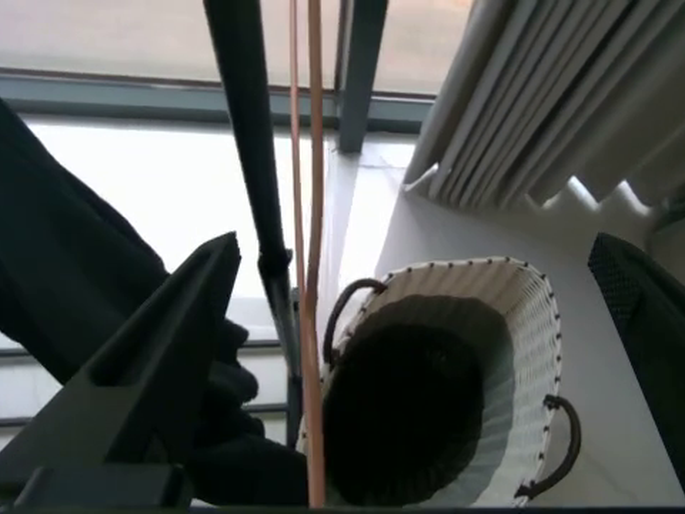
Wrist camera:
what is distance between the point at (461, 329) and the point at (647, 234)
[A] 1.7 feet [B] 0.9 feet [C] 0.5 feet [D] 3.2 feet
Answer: [D]
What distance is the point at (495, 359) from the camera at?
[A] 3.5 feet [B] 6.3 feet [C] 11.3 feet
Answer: [A]
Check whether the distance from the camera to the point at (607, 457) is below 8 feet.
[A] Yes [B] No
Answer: [A]
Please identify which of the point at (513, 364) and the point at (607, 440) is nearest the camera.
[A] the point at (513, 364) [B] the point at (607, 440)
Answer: [A]
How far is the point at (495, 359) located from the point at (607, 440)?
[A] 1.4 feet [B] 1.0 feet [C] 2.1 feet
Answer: [C]
